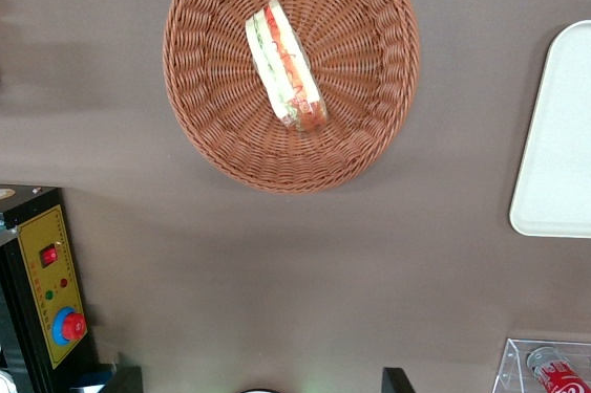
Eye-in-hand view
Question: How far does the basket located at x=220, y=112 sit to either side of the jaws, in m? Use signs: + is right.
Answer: -0.083

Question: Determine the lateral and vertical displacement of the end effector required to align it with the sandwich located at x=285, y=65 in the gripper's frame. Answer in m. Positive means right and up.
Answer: [0.003, 0.192]

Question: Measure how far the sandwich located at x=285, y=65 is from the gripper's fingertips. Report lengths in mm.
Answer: 351

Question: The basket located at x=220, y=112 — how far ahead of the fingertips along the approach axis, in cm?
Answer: 39.8

